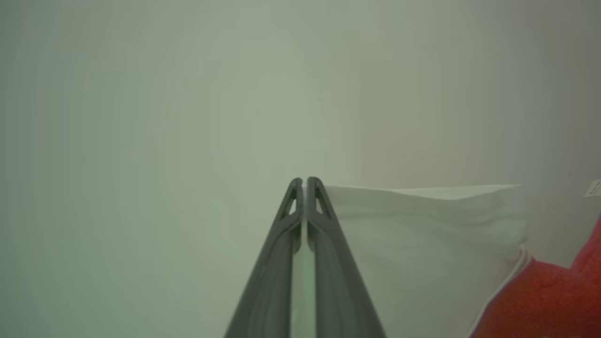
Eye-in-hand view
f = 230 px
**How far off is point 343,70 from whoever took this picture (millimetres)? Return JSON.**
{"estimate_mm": 475}

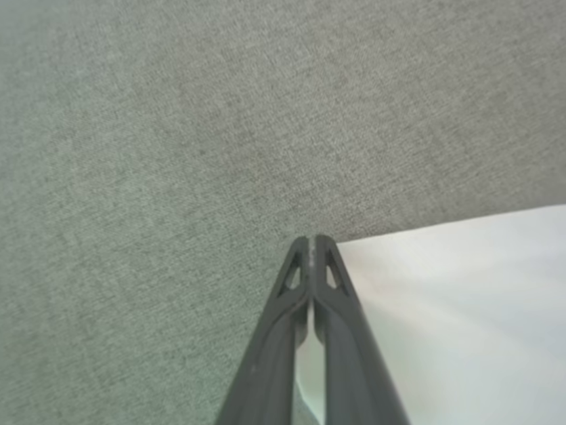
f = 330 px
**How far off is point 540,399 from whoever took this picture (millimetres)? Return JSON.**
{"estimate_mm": 97}

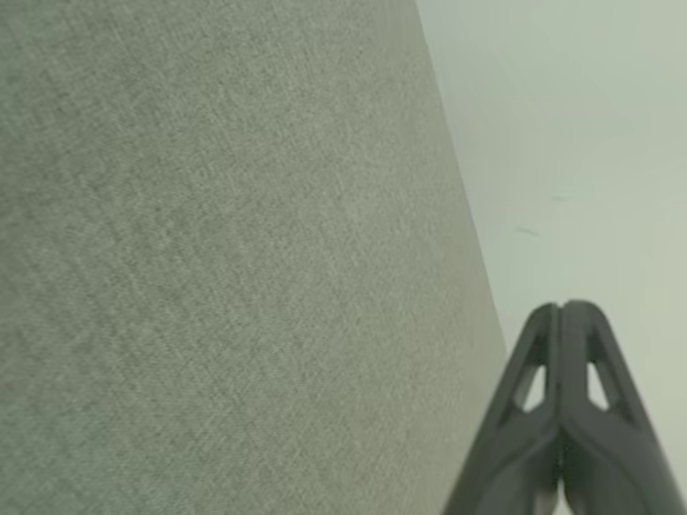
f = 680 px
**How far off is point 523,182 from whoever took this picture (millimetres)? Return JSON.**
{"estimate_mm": 591}

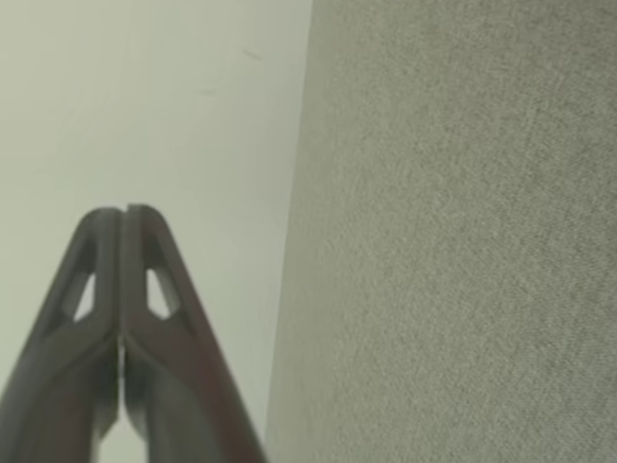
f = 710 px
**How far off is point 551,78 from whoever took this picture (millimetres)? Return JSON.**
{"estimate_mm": 212}

